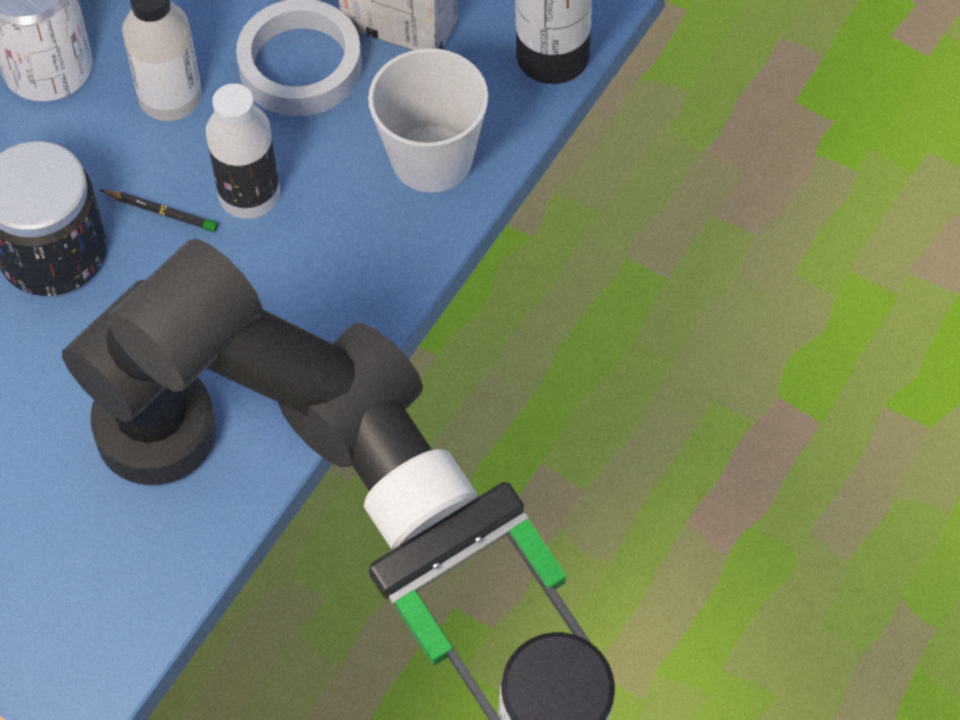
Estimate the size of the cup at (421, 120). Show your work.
Actual size: about 10.7 cm
Edges: (406, 184), (439, 50)
Size in pixels = sqrt((439 - 406)^2 + (184 - 50)^2) = 138 px
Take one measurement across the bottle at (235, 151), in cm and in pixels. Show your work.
Actual size: about 4.8 cm
Edges: (210, 156), (272, 145)
Size in pixels = sqrt((272 - 210)^2 + (156 - 145)^2) = 63 px
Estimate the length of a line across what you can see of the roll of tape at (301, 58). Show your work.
Actual size: about 9.9 cm
Edges: (237, 58), (360, 58)
Size in pixels = 360 - 237 = 123 px
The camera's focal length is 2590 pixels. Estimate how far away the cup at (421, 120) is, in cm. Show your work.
Depth = focal length * actual size / size in pixels = 2590 * 10.7 / 138 = 200.8 cm
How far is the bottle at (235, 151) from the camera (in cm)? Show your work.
Depth = focal length * actual size / size in pixels = 2590 * 4.8 / 63 = 197.3 cm
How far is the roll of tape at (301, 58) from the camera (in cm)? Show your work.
Depth = focal length * actual size / size in pixels = 2590 * 9.9 / 123 = 208.5 cm
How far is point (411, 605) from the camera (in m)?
1.73
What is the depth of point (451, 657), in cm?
172.4
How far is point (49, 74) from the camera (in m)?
2.05
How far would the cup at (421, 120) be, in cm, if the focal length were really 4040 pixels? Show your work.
Depth = focal length * actual size / size in pixels = 4040 * 10.7 / 138 = 313.2 cm
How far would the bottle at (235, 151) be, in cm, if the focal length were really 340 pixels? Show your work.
Depth = focal length * actual size / size in pixels = 340 * 4.8 / 63 = 25.9 cm
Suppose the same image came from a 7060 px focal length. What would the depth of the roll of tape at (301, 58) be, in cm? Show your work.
Depth = focal length * actual size / size in pixels = 7060 * 9.9 / 123 = 568.2 cm
